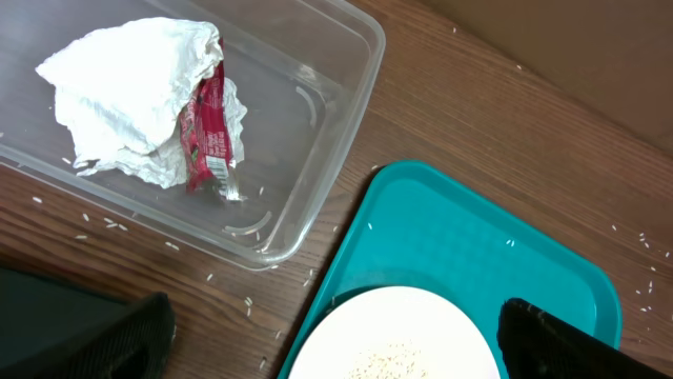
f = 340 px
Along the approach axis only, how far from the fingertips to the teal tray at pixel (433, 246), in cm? 19.9
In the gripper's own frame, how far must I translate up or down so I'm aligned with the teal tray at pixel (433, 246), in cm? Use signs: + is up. -12.0
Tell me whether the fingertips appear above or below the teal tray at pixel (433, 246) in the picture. below
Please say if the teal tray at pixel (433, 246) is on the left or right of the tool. right
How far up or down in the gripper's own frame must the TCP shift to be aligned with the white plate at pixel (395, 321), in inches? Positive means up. -6.1
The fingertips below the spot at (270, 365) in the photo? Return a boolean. false
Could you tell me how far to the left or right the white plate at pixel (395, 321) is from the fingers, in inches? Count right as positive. 2.0
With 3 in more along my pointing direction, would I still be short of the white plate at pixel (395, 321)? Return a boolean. true
